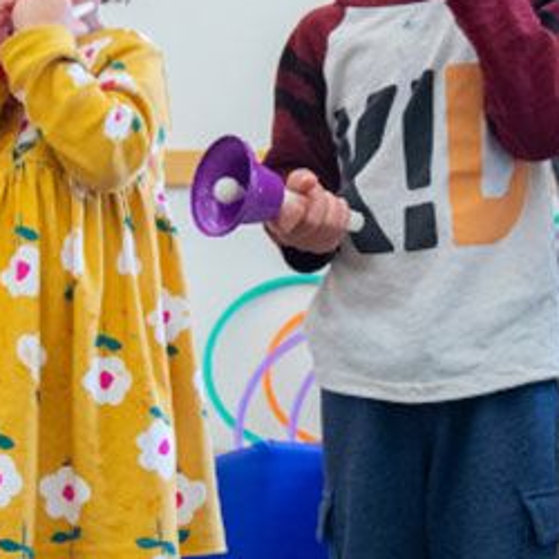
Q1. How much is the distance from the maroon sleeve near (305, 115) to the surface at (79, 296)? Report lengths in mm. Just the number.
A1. 232

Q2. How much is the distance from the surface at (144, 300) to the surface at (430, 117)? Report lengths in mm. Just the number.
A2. 293

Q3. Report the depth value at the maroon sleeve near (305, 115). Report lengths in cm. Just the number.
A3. 172.7

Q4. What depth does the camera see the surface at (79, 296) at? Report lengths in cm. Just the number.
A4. 169.4

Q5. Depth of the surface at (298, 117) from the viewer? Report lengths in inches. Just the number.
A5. 68.0

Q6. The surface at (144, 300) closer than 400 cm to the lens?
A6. yes

